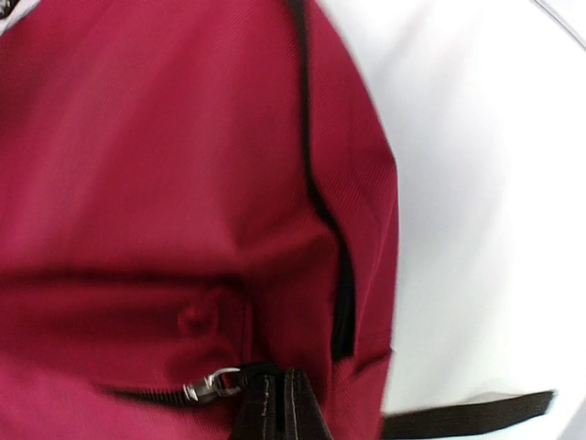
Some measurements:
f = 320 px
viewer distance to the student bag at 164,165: 0.12m
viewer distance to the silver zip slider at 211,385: 0.10m
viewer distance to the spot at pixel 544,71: 0.16m
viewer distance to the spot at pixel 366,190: 0.12m
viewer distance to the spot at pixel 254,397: 0.08m
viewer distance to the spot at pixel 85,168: 0.12m
